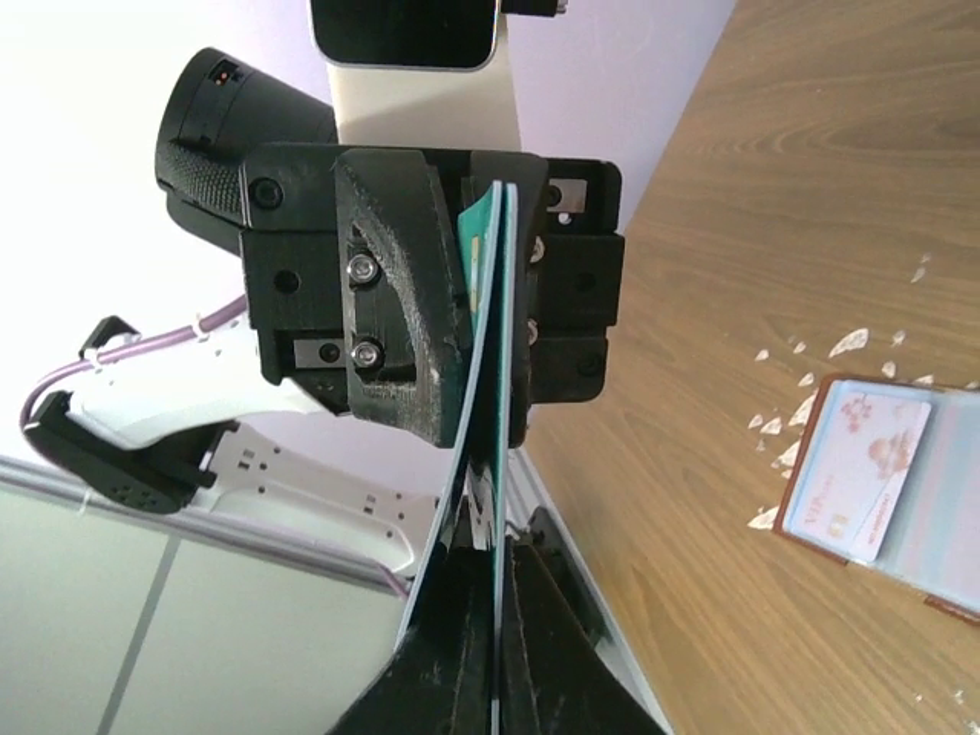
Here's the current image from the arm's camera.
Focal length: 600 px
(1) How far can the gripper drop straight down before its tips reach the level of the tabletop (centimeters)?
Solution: The drop is 25.7 centimetres.
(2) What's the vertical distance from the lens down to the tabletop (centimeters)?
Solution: The camera is at 29.5 centimetres.
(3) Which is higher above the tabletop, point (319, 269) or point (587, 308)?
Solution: It's point (319, 269).
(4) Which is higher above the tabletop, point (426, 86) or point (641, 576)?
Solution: It's point (426, 86).
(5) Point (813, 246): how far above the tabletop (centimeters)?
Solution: Its height is 0.0 centimetres.
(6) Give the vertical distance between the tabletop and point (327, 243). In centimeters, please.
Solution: It's 30.2 centimetres up.
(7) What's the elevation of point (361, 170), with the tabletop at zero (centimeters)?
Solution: It's 30.0 centimetres up.
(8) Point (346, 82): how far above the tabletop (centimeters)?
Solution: Its height is 31.1 centimetres.
